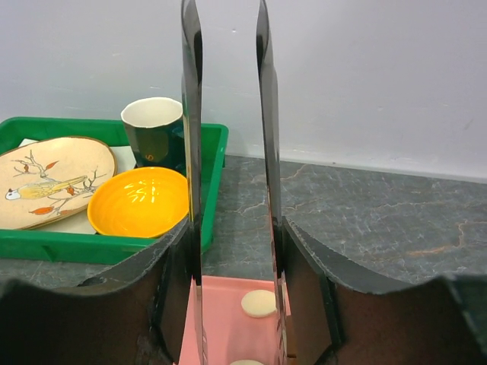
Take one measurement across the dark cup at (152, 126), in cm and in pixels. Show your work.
Physical size ≈ 10.1 cm
Edge pixels: (151, 97), (154, 166)
Size in pixels = √((154 - 151)² + (166 - 97)²) = 69 px
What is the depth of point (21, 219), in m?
0.375
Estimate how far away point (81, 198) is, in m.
0.405
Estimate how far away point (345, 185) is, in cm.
46.9
